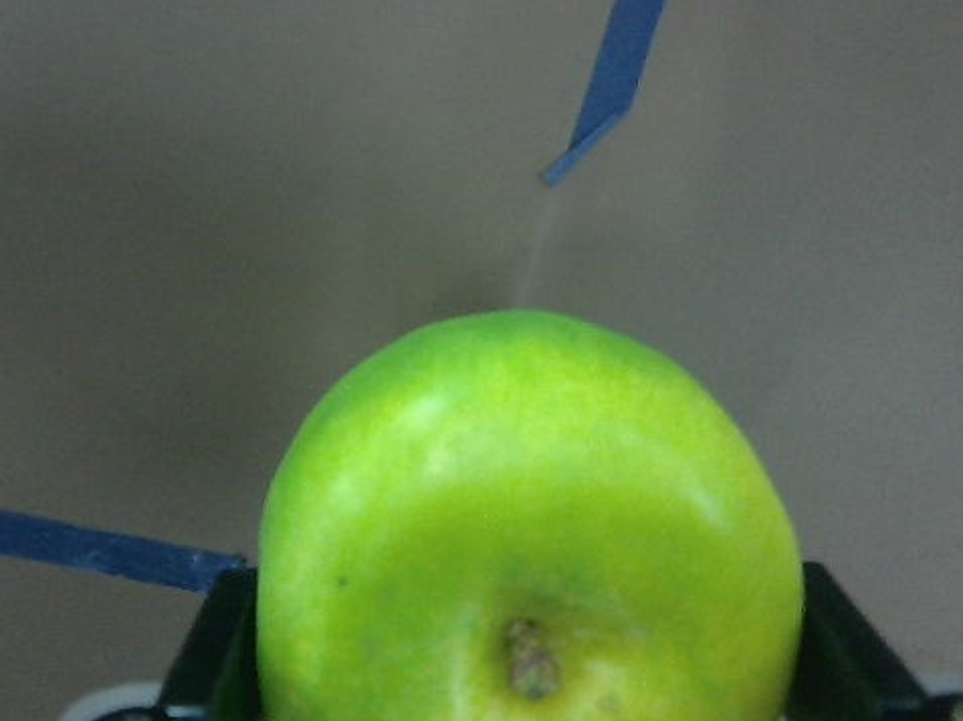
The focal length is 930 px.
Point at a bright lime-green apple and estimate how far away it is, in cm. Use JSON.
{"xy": [527, 540], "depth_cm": 13.2}
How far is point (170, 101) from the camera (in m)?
0.178
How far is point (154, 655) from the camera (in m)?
0.201
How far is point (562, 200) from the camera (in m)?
0.189
